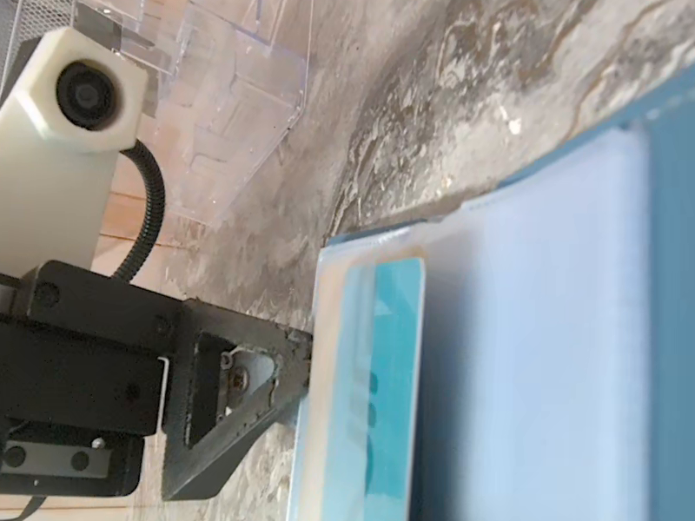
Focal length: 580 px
Can you tell me whether the teal credit card at (x=384, y=403) or point (x=375, y=203) is closer to the camera?
the teal credit card at (x=384, y=403)
Which is closer: point (x=511, y=88), point (x=25, y=446)?
point (x=511, y=88)
For this image, determine the depth of point (x=294, y=392).
roughly 6.4 inches
How far is point (x=141, y=313) from where the picture was taken?
roughly 8.4 inches
I need to know: is point (x=24, y=404) over 4 inches from the camera? Answer yes or no.
yes
What's the camera's distance to point (x=33, y=359)?
roughly 7.5 inches
Based on this photo, what's the distance between point (x=24, y=404) and the teal credit card at (x=384, y=403)?
roughly 5.1 inches
